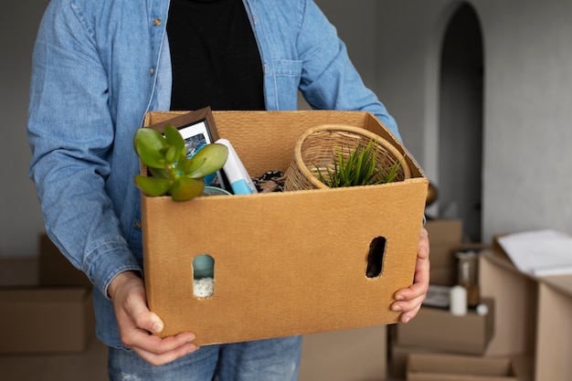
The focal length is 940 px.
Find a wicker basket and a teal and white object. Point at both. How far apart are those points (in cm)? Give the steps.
Wicker basket: at (328, 147), depth ≈ 153.3 cm
Teal and white object: at (237, 172), depth ≈ 143.4 cm
Difference across the image ≈ 14.9 cm
Depth difference = 153.3 - 143.4 = 9.9 cm
Total distance = √(difference across the image² + depth difference²) = √(14.9² + 9.9²) = 17.9 cm
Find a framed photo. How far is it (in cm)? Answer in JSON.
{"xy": [197, 137], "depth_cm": 149.0}
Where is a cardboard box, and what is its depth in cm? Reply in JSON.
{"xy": [281, 242], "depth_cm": 133.6}
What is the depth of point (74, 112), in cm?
158.4
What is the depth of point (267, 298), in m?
1.383
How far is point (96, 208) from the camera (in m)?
1.495
